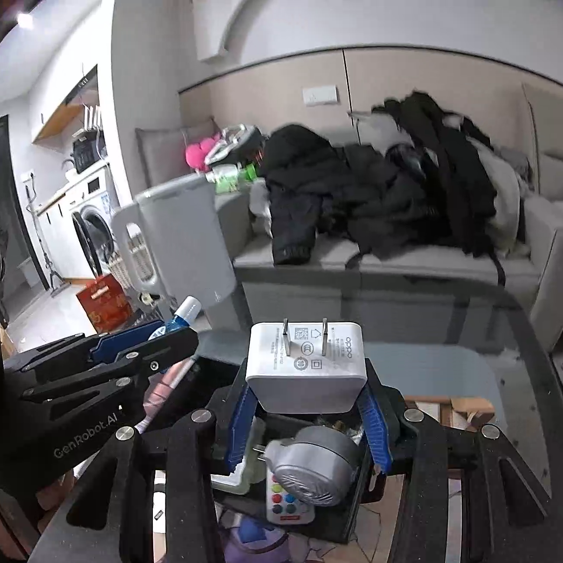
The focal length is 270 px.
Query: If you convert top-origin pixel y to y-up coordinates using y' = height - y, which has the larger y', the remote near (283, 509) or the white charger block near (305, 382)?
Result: the white charger block
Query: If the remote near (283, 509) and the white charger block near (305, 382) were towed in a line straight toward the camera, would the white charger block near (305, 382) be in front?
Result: yes
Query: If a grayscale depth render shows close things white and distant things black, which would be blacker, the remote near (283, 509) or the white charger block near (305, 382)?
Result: the remote
